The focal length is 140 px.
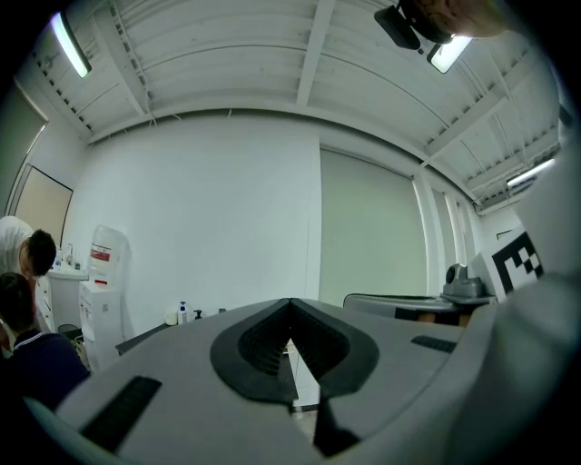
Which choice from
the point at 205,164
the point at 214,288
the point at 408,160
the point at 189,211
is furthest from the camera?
the point at 408,160

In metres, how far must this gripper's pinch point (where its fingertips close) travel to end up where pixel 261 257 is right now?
0.800

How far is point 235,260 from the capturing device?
0.851 meters

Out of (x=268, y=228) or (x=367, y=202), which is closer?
(x=268, y=228)

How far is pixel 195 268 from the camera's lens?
2.624ft

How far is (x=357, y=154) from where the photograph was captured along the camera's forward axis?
144.8 cm

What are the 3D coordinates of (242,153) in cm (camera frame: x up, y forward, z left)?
(67.8, 106.0, 41.0)

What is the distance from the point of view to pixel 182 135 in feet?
3.438

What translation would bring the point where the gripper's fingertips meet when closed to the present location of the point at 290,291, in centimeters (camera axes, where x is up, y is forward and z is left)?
(-33.6, 73.6, 0.3)

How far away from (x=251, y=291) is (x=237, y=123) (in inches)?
61.69

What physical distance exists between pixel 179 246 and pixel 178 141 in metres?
1.129

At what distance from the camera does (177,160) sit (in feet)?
3.191

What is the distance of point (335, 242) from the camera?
1.131m

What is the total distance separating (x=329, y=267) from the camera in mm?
1070

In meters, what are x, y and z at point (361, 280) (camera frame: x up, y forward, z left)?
(-0.421, 1.082, -0.624)

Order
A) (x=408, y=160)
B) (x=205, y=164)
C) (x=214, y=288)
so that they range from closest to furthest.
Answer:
(x=214, y=288), (x=205, y=164), (x=408, y=160)

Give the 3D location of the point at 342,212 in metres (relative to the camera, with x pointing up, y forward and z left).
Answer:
(0.177, 1.218, -0.486)

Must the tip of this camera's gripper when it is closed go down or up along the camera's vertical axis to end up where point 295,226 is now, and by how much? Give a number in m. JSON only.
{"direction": "up", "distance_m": 0.092}

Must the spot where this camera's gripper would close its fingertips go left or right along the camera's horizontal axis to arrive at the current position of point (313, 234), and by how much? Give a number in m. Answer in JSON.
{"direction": "right", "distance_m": 0.158}

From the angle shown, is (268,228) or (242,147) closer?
(268,228)

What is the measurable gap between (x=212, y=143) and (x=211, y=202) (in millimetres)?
657

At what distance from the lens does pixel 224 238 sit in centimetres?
87.4

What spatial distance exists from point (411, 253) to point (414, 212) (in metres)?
0.583

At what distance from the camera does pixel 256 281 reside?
837 mm

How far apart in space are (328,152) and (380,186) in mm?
736

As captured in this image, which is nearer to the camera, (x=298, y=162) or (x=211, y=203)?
(x=211, y=203)

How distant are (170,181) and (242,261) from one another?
961 mm
